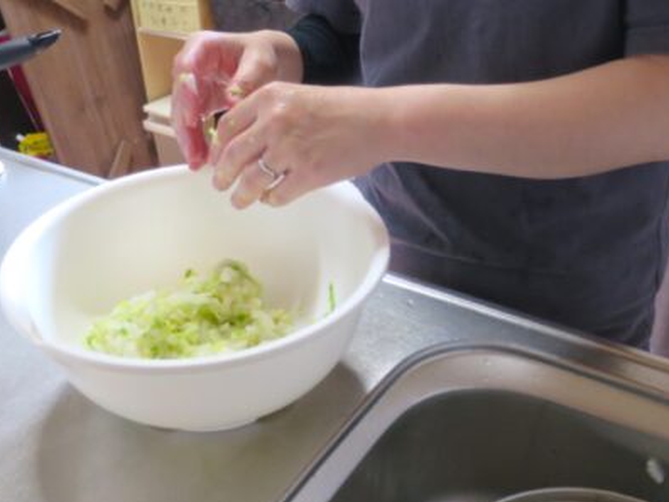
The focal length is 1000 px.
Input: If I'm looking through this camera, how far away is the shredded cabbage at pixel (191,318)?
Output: Roughly 746 millimeters from the viewpoint.
